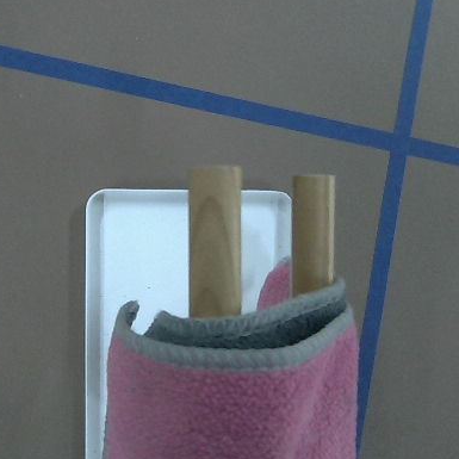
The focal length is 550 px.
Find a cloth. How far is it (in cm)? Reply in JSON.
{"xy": [231, 408], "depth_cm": 12.1}
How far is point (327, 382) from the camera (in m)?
0.129
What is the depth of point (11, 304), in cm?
27.1
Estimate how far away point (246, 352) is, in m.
0.122
